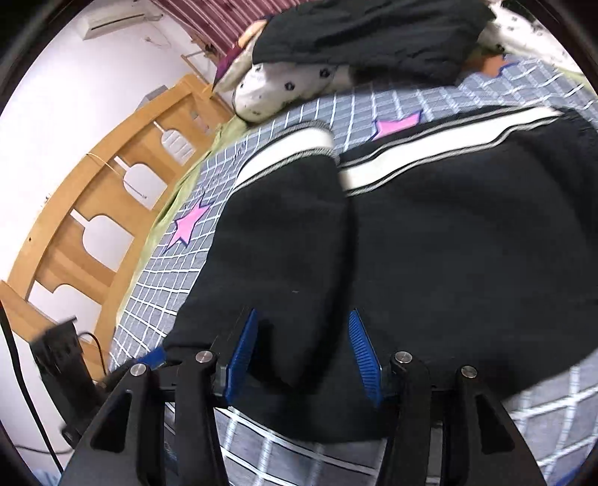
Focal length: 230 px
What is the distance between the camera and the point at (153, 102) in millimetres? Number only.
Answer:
658
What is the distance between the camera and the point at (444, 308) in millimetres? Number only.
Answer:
121
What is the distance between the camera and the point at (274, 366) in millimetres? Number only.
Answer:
127
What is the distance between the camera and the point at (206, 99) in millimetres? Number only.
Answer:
890
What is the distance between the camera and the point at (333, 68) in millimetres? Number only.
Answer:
407
